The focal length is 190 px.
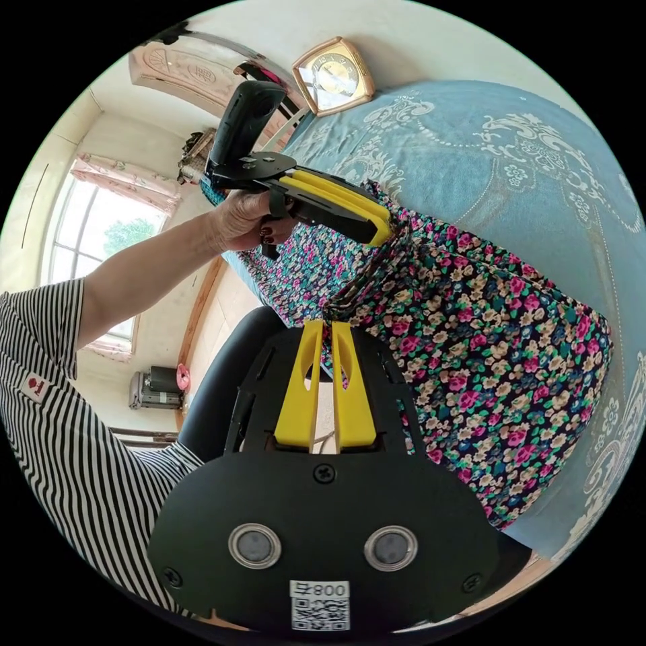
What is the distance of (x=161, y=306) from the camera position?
2.872 meters

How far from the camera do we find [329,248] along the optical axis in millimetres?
376

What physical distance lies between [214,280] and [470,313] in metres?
3.948

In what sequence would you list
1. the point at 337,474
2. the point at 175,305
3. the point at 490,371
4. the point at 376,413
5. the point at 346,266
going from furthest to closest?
the point at 175,305
the point at 346,266
the point at 490,371
the point at 376,413
the point at 337,474

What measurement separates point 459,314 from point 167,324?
4459 millimetres

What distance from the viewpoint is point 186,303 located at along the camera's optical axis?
10.456ft

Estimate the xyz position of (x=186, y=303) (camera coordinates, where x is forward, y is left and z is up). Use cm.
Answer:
(320.4, 278.3, 51.7)

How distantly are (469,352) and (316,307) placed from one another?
10.46 inches

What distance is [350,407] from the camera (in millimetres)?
70

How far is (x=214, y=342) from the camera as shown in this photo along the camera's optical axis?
102.96 inches

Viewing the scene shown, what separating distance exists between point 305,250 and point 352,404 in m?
0.419

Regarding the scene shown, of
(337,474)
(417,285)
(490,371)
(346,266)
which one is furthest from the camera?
(346,266)

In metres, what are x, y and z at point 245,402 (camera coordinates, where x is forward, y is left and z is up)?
(0.071, 0.032, -0.030)

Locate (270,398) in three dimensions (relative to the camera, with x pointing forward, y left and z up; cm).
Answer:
(7.2, 2.2, -2.8)

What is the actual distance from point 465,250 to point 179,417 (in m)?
5.016

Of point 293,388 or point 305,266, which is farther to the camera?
point 305,266

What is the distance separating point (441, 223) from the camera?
0.742 feet

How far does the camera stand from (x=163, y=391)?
10.201ft

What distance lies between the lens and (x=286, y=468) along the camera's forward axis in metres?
0.045

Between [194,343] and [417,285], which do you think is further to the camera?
[194,343]

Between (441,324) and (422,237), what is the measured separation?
0.141m

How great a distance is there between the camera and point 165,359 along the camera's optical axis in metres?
3.330

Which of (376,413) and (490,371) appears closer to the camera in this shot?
(376,413)
